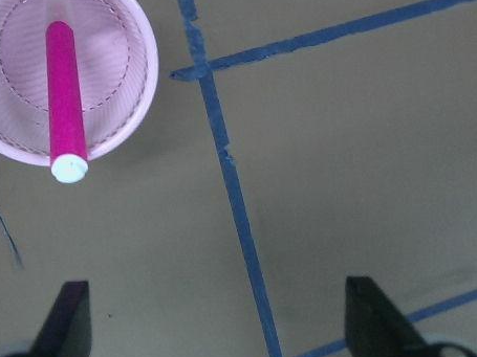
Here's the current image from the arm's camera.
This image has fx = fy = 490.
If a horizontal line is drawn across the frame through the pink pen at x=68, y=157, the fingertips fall below it.
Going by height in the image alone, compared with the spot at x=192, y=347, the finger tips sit higher.
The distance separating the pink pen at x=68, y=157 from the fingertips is 8.3cm.
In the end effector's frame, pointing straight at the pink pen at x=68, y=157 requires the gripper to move up.
